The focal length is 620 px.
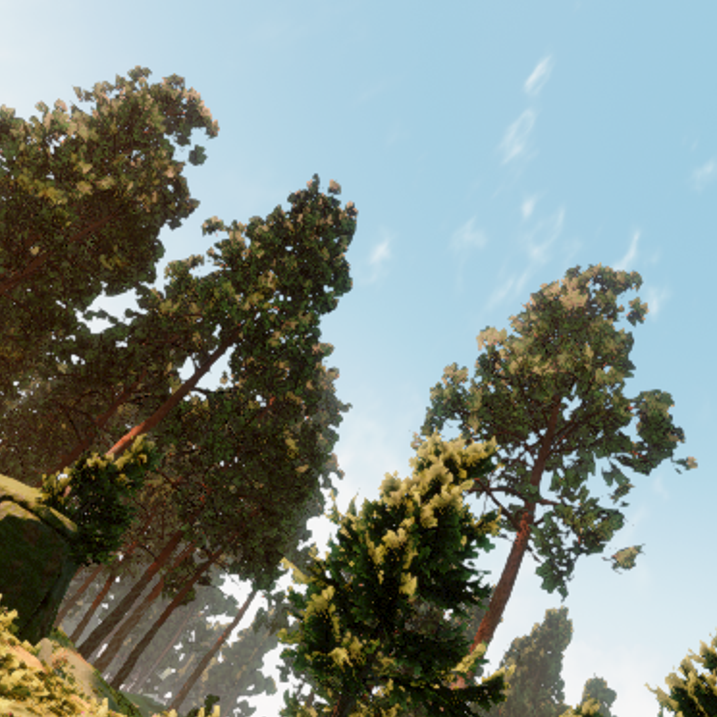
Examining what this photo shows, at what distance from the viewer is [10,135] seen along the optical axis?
40290 mm

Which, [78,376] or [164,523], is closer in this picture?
[78,376]

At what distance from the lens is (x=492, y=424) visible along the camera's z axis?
5478 cm

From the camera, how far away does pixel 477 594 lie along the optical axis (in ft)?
55.4

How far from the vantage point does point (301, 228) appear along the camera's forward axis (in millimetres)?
39438

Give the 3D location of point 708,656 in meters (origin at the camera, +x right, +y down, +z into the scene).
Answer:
(7.34, 6.28, 12.41)

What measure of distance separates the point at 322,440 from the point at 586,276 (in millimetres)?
33972

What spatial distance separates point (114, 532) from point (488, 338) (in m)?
37.4

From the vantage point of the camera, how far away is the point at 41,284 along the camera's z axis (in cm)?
3928

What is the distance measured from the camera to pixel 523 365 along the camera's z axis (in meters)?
50.1

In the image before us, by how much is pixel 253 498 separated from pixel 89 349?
50.1 ft

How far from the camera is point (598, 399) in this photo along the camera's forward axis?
48.2m

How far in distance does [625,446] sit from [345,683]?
43.2 m

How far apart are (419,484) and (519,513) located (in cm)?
4422

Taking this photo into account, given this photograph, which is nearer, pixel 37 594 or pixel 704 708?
pixel 704 708

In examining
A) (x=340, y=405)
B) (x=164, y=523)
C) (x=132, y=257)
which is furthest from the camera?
(x=340, y=405)

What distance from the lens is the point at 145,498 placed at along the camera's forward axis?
57.1m

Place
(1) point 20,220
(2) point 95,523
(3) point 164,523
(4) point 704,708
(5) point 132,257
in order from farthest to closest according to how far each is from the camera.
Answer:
(3) point 164,523
(5) point 132,257
(1) point 20,220
(2) point 95,523
(4) point 704,708

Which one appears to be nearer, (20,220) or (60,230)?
(20,220)

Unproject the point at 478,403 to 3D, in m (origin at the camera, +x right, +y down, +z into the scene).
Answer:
(10.90, 4.31, 55.28)

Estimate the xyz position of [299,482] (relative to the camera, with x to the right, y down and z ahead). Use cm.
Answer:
(-436, 951, 4570)

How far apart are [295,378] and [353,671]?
78.6 feet

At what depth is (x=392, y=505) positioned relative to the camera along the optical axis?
1564 cm
